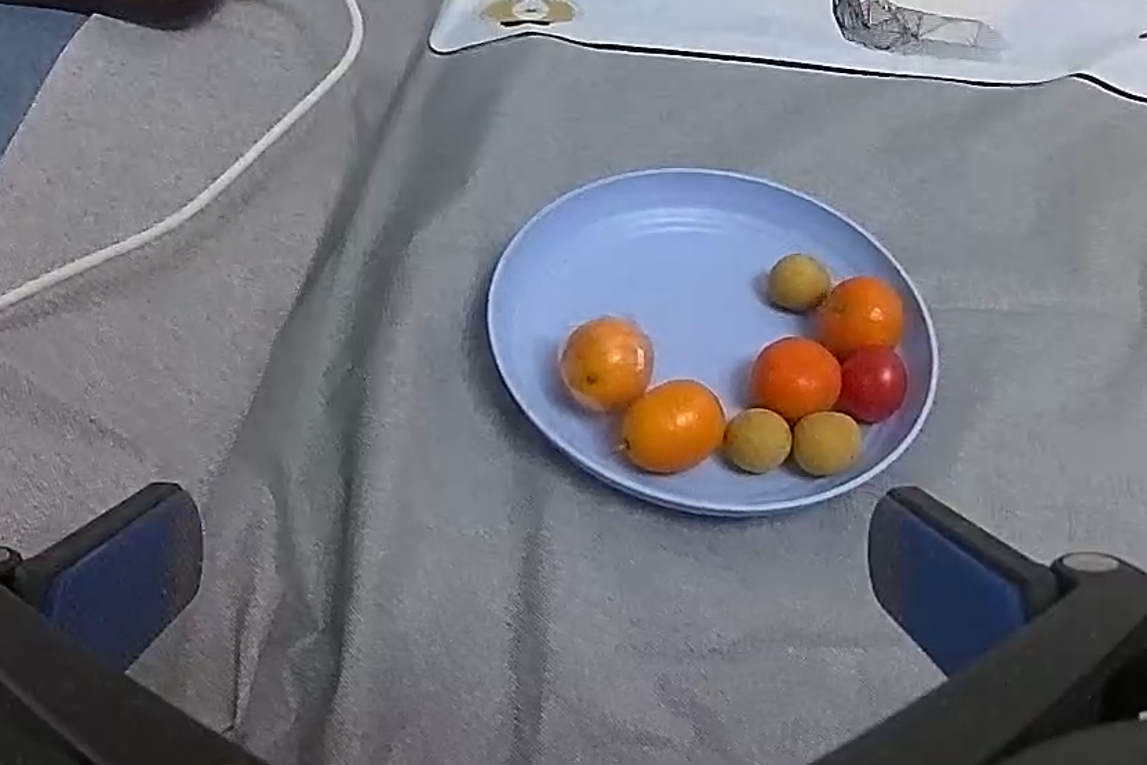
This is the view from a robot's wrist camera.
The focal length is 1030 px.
[request] Can you estimate how wide the light blue plate seen at [673, 252] actually is?
[reply] 197 mm
[request] distance camera the red tomato seen at [871, 376]
[reply] 411 mm
[request] How far from the camera would you say the small yellow fruit seen at [794, 283] is?
[reply] 461 mm
